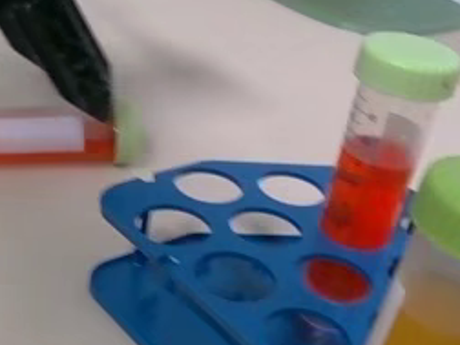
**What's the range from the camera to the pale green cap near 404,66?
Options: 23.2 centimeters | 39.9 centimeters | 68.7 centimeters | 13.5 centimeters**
23.2 centimeters

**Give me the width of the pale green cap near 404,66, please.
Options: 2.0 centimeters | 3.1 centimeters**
3.1 centimeters

